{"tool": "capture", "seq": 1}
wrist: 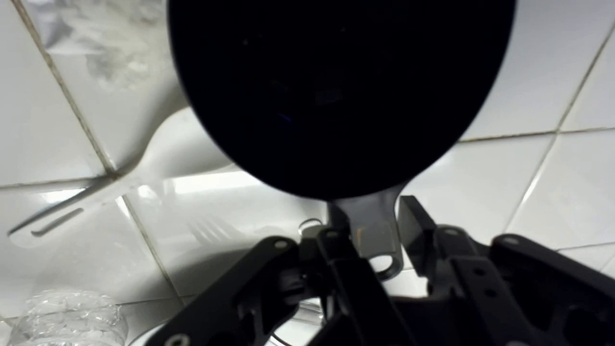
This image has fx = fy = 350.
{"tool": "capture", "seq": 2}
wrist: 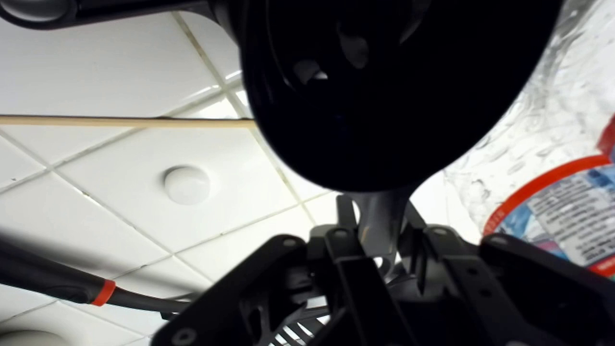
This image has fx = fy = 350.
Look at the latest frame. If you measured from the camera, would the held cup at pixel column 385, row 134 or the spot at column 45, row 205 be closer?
The held cup at pixel column 385, row 134.
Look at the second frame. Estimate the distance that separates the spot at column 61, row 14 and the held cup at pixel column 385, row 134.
Roughly 14.0 cm.
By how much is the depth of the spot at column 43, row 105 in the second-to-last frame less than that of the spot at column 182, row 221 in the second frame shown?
11.8 cm.
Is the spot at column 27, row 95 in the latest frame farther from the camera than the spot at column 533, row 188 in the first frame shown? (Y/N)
N.
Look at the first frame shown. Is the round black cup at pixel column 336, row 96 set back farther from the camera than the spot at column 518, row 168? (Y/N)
N.
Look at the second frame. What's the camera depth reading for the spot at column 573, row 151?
Roughly 12.9 cm.
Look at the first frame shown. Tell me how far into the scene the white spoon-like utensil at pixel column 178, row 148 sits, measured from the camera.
Roughly 15.2 cm.
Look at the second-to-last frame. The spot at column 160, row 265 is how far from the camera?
Roughly 21.5 cm.
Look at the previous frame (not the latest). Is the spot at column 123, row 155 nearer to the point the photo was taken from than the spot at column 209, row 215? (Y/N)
Y.
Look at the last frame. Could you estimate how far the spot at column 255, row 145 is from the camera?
Roughly 21.8 cm.
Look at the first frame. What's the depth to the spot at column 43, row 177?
Roughly 16.0 cm.
